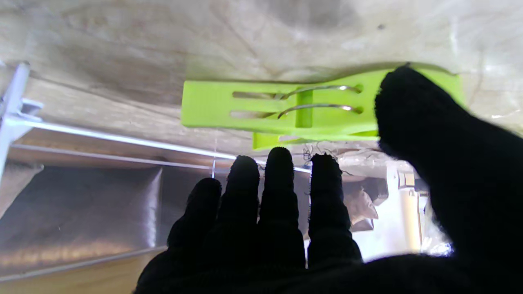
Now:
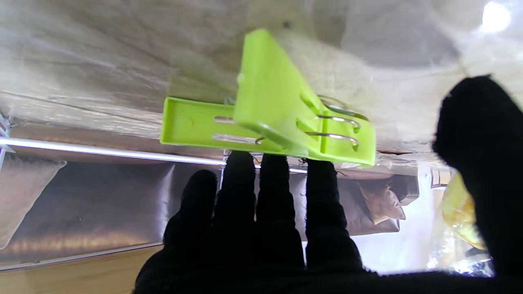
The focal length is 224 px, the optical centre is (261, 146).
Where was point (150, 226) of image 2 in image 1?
[136, 234]
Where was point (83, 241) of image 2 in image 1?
[63, 253]
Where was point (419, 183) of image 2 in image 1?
[388, 185]
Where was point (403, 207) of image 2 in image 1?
[375, 207]
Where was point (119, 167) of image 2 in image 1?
[102, 172]
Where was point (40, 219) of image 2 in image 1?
[12, 230]
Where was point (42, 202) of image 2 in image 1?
[14, 211]
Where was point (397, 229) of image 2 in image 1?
[371, 228]
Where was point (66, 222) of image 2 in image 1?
[43, 233]
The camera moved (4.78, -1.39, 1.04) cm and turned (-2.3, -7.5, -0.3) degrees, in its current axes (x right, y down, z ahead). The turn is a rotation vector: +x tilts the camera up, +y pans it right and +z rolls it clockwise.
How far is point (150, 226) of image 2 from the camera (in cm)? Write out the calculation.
In image 1: (136, 234)
Lens distortion: small
Corrected for the turn = (136, 234) rotated by (2.3, 7.5, 0.3) degrees = (173, 218)
Shift in x = 173 - 150 = 23 px
Pixels from centre = 173 - 261 = -88 px
Depth = (focal length · move right - pixels from centre · move ahead) / shift = (224 · 4.78 - (-88) · 1.04) / 23 = (1070.72 - (-91.52)) / 23 = 1162.24 / 23 = 50.5 cm
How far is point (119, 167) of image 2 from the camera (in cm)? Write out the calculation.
In image 1: (102, 172)
Lens distortion: small
Corrected for the turn = (102, 172) rotated by (2.3, 7.5, 0.3) degrees = (143, 161)
Shift in x = 143 - 119 = 24 px
Pixels from centre = 143 - 261 = -118 px
Depth = (focal length · move right - pixels from centre · move ahead) / shift = (224 · 4.78 - (-118) · 1.04) / 24 = (1070.72 - (-122.72)) / 24 = 1193.44 / 24 = 49.7 cm
